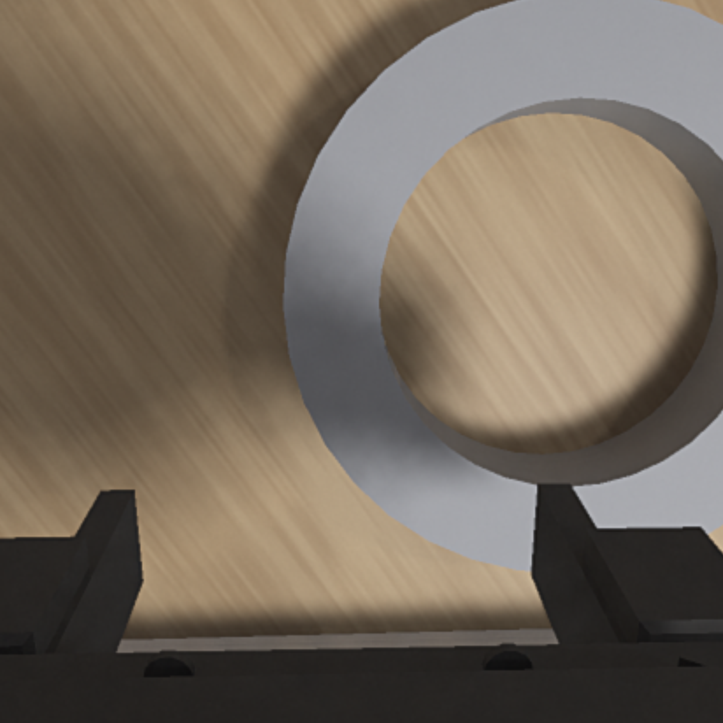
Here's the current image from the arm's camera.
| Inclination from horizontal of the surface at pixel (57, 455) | 0 deg |
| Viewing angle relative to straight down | 10 deg |
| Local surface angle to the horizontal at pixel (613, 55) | 0 deg |
